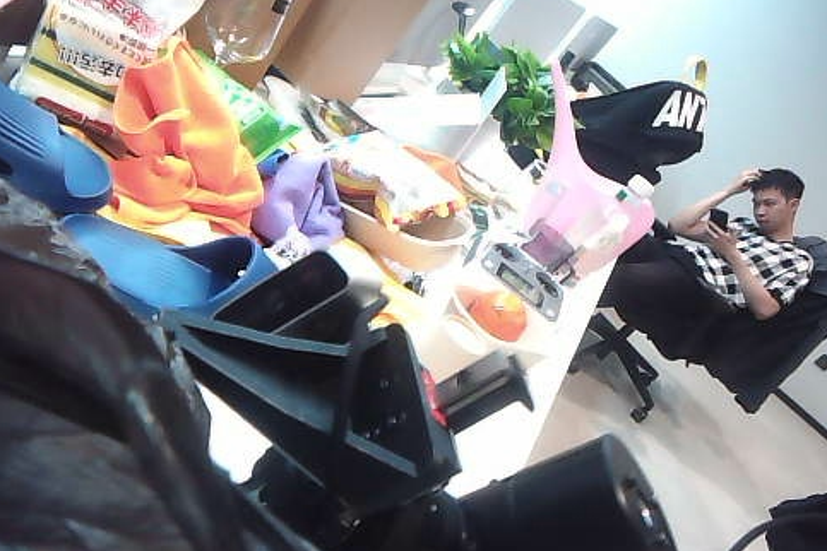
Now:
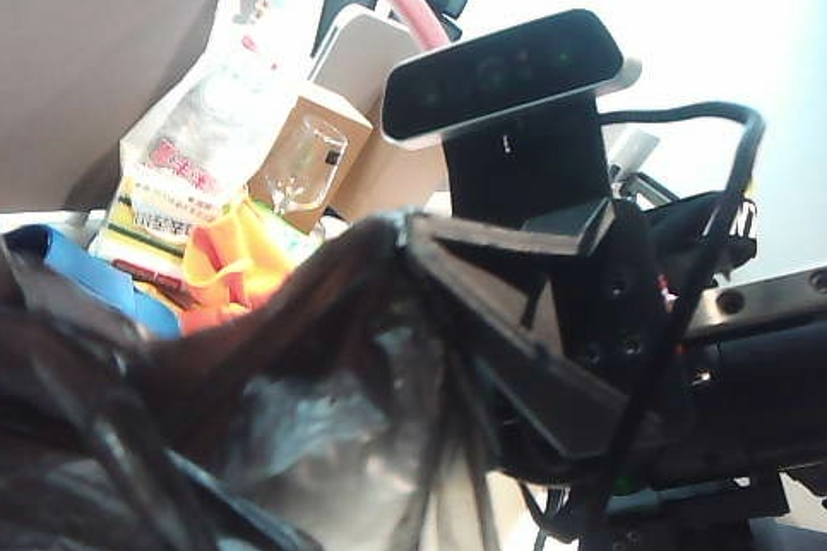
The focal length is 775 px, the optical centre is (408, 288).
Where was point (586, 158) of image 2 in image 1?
moved
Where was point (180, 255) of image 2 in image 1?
[110, 99]
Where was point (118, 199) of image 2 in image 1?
[41, 31]
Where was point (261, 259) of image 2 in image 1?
[199, 110]
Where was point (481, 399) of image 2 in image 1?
moved
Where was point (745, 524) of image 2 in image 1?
moved
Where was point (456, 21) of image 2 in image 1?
out of view
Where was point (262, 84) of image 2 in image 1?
out of view
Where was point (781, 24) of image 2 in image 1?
out of view
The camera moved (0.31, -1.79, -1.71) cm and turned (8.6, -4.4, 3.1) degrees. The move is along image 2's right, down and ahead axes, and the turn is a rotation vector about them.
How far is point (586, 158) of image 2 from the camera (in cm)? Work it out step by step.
In image 1: it moved, so can't triangulate
Depth ≈ 22.9 cm
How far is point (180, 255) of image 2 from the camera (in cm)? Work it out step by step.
In image 1: (110, 99)
Lens distortion: small
Corrected for the turn = (110, 99) rotated by (-8.6, 4.4, -3.1) degrees = (176, 236)
Parallax in y = 236 − 255 = -19 px
Pixels from centre = 236 − 288 = -52 px
Depth = (focal length × move down − pixels from centre × move ahead) ÷ parallax = (775 × (-1.79) − (-52) × (-1.71)) ÷ (-19) = (-1387.25 − 88.92) ÷ (-19) = -1476.17 ÷ (-19) = 77.7 cm
